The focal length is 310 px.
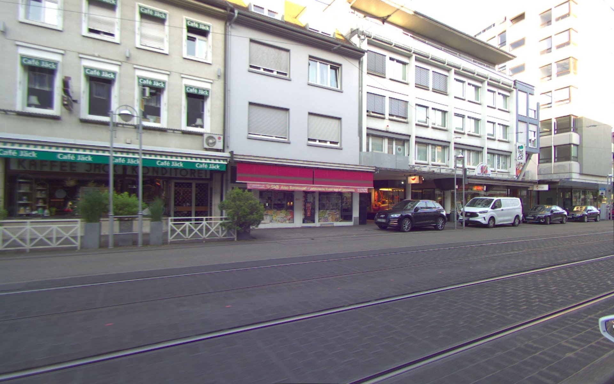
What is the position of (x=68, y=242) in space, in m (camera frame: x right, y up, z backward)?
(-8.22, -1.57, -10.76)

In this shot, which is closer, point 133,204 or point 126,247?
point 126,247

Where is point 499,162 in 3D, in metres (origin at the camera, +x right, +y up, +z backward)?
(18.26, 2.93, -30.19)

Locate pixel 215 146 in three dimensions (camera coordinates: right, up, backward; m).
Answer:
(-4.54, 2.20, -15.17)

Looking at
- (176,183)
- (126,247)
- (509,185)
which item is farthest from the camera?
(509,185)

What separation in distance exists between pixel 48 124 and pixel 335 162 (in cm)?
1272

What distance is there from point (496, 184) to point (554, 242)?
1909 cm

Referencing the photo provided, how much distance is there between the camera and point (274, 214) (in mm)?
17172

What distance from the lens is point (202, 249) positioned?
9840 mm

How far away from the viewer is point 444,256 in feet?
26.1

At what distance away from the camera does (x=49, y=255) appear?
8.56 metres

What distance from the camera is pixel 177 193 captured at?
1554 cm

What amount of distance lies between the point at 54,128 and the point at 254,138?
8.33m

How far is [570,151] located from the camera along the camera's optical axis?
3741cm

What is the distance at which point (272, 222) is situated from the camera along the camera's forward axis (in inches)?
673

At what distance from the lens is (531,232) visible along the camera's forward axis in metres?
15.4

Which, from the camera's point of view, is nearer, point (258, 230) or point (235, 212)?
point (235, 212)

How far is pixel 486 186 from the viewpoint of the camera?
26908 millimetres

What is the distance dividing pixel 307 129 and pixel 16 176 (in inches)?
518

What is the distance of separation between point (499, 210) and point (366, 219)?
8.81 metres

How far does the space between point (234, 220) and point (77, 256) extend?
5051 mm

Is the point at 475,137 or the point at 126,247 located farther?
the point at 475,137

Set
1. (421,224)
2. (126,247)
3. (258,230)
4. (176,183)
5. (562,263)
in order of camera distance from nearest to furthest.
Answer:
(562,263), (126,247), (258,230), (176,183), (421,224)
